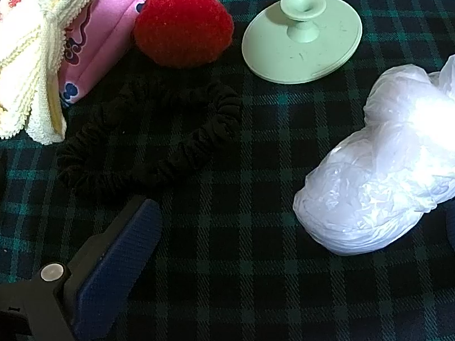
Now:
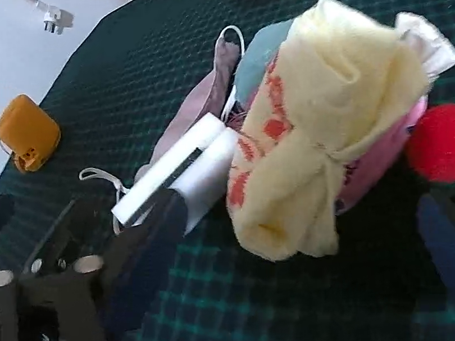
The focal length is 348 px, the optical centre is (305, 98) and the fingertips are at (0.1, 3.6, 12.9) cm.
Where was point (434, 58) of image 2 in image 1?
out of view
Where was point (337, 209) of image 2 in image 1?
[68, 92]
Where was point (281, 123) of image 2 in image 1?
out of view
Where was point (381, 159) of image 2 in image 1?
[110, 37]
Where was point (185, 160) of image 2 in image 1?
out of view
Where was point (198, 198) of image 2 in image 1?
out of view
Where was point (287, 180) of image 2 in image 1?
[8, 44]
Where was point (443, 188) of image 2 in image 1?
[177, 78]
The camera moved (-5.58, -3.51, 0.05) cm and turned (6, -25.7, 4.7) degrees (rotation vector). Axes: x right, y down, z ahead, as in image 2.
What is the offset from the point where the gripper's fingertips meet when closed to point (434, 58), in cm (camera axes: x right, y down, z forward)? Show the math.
Match in image 1: out of view, so can't triangulate
Depth ≈ 14.9 cm
Right of the camera ≈ 5.9 cm
Down from the camera ≈ -1.8 cm
From the fingertips = (right, down, depth) - fingertips = (5.9, -1.8, 14.9) - (0.1, 3.6, 12.9) = (5.8, -5.4, 2.0) cm
Is that point where the fingertips would close? no
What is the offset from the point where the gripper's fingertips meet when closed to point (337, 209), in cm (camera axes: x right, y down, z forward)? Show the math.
Match in image 1: (68, 92)
Lens distortion: too large to triangulate
Depth ≈ 16.9 cm
Right of the camera ≈ 1.7 cm
Down from the camera ≈ 5.6 cm
From the fingertips = (right, down, depth) - fingertips = (1.7, 5.6, 16.9) - (0.1, 3.6, 12.9) = (1.6, 2.0, 4.0) cm
Is that point where the fingertips would close? no
